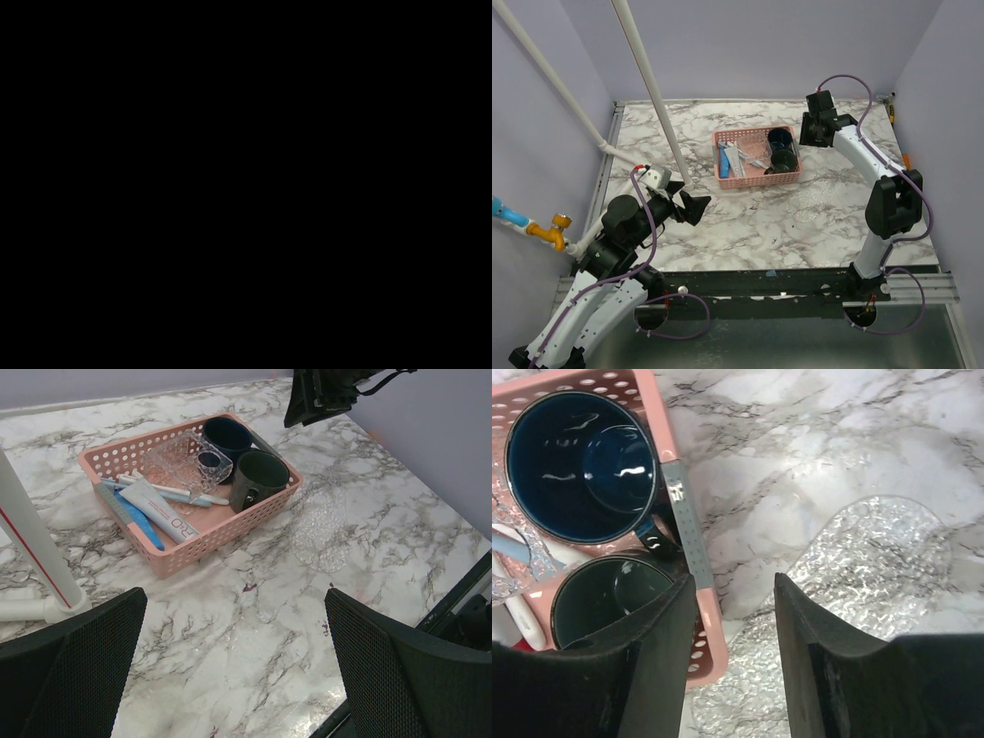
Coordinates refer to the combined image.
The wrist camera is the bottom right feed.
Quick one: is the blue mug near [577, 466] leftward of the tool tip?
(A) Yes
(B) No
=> (A)
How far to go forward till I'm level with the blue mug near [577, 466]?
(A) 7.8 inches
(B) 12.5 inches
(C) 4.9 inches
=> (C)
